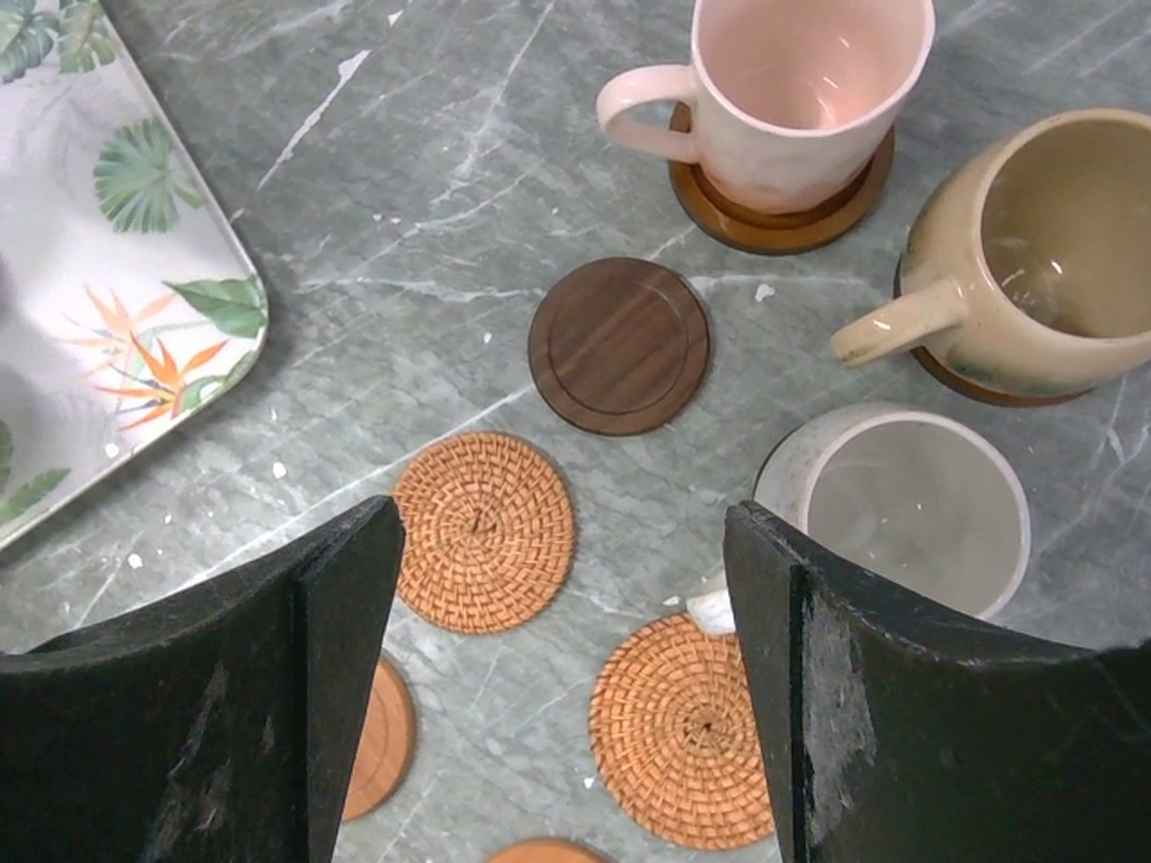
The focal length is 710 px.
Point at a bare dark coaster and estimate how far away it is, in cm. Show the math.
Location: (617, 346)
Endpoints: (527, 346), (711, 346)
Size in pixels = 711 - 527 = 184 px
Real size ≈ 9.1 cm
Depth = focal length · real size / size in pixels = 710 · 9.1 / 184 = 35.1 cm
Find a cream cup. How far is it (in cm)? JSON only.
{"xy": [894, 504], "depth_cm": 32.6}
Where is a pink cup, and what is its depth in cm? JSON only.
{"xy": [792, 90], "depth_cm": 33.6}
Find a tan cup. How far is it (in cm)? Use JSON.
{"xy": [1035, 252], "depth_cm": 31.3}
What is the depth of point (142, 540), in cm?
37.8
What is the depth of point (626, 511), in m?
0.35
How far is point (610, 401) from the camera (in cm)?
34.8
